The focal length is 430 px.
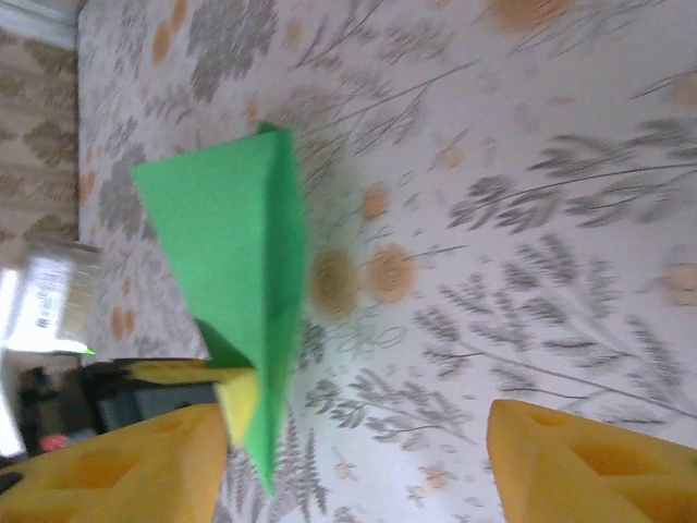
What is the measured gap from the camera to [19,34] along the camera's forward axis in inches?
24.05

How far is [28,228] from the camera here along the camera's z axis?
60.6cm

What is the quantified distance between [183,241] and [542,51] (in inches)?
7.06

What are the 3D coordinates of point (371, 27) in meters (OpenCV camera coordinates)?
(0.011, -0.124, 0.224)

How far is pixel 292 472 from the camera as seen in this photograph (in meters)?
0.268

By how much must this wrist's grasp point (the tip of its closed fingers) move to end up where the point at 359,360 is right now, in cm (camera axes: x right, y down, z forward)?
(0.3, 1.8, 13.6)

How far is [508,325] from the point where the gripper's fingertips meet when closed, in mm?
103

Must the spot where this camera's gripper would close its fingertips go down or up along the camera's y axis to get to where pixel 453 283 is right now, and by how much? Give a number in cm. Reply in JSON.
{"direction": "up", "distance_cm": 2.5}

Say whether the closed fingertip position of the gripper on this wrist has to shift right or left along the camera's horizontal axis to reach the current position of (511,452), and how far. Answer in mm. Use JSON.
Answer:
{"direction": "right", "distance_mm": 30}

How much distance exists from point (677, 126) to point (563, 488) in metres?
0.129

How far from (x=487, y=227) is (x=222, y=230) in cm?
12.6

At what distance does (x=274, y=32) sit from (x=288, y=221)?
146 millimetres

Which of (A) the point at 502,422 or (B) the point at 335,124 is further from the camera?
(B) the point at 335,124

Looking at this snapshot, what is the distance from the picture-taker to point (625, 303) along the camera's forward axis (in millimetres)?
145

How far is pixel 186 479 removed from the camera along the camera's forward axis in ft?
0.241

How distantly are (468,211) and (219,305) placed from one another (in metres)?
0.130

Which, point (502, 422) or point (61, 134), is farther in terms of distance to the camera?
point (61, 134)

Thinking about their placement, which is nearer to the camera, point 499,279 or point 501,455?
point 501,455

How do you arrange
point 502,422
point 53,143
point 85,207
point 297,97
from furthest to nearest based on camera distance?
1. point 53,143
2. point 85,207
3. point 297,97
4. point 502,422

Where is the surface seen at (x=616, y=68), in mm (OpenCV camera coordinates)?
(93, -68, 147)

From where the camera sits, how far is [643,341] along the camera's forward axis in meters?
0.142

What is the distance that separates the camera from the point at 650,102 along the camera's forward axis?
0.461 feet

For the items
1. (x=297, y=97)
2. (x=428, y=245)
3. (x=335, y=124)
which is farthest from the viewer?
(x=297, y=97)

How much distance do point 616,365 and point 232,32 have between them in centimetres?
32.7

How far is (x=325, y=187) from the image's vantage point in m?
0.248

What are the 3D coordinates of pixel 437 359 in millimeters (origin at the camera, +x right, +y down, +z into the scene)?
(40, 45, 196)

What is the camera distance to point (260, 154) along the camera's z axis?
0.214 meters
